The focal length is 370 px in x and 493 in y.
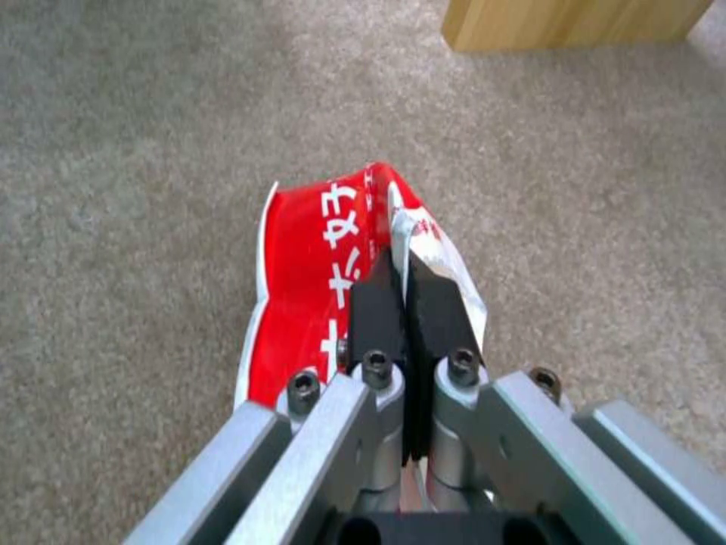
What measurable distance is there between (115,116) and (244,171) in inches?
3.08

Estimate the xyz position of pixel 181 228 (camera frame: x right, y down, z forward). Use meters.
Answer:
(-0.098, -0.016, 0.195)

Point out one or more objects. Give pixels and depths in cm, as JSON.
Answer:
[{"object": "cup", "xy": [318, 249], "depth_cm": 16.9}]

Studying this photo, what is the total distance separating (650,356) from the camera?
238 mm

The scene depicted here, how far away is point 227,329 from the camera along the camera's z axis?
0.586 ft

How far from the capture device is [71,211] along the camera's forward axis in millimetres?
184

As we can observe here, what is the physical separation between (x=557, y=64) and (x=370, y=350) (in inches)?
14.70

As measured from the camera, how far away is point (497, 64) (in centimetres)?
34.3

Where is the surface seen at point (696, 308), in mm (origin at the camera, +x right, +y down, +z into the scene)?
(241, 23, 266)

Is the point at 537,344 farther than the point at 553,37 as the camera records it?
No

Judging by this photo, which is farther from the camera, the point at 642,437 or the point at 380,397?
the point at 380,397

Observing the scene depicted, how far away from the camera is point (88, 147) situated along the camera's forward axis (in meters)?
0.20

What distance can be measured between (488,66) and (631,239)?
0.535ft

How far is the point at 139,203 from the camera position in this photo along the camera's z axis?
195 mm

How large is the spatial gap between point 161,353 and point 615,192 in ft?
1.11

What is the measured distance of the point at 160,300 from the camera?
176 mm

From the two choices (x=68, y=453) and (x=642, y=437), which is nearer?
(x=642, y=437)

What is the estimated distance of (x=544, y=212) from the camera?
272 millimetres
